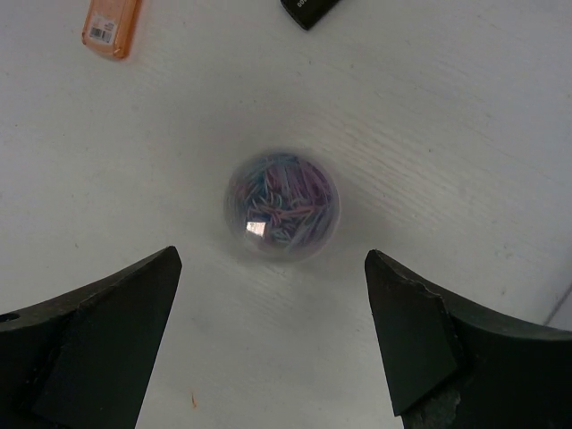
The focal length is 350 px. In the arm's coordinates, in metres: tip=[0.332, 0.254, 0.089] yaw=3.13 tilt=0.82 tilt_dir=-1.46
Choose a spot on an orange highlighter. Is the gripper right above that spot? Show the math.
Orange highlighter: at (108, 31)
Where the gripper would land: (284, 244)
Error right in the image ≈ -0.109 m
Error up in the image ≈ 0.123 m
Image right, in the arm's axes = (cos(yaw), sin(yaw)) = (cos(3.13), sin(3.13)) = (-1.000, 0.012)
Image up, in the arm's axes = (-sin(yaw), cos(yaw)) = (-0.012, -1.000)
Move = error right × image right + error up × image up = -0.109 × (-1.000, 0.012) + 0.123 × (-0.012, -1.000) = (0.108, -0.124) m
Target = tip + move = (0.332, 0.254) + (0.108, -0.124) = (0.440, 0.130) m
Distance to move = √(0.108² + (-0.124)²) = 0.164 m
Lined up (within 0.02 m)? 0.164 ≥ 0.02, so no
